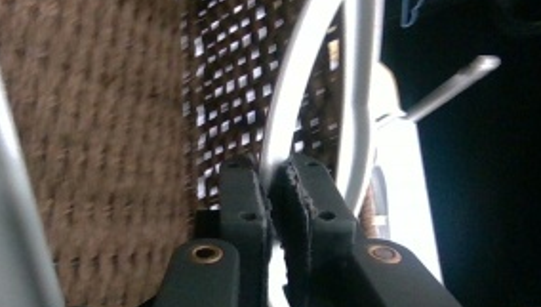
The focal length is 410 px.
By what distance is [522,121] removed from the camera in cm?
145.3

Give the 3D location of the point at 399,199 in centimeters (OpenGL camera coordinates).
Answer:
(18.3, -6.6, -61.5)

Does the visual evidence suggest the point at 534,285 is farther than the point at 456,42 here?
No

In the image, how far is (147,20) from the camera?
0.261 m

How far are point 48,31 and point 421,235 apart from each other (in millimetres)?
617

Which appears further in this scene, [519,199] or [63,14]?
[519,199]

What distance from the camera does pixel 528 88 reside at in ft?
4.791

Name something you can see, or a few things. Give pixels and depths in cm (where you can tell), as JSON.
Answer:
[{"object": "white bar", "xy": [294, 77]}, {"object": "woven basket wall", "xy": [115, 77], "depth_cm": 23.1}]

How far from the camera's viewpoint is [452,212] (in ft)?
4.986

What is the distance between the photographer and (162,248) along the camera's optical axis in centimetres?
23.4

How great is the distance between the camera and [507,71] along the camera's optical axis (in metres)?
1.505

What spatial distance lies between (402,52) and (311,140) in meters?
1.639

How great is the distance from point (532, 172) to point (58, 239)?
1.543 meters

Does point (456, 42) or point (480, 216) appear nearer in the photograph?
point (480, 216)

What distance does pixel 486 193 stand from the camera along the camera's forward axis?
1473mm

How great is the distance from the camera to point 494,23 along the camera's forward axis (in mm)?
1558

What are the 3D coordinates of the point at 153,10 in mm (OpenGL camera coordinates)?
(-78, 94, -267)

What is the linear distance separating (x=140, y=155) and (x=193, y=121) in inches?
1.98
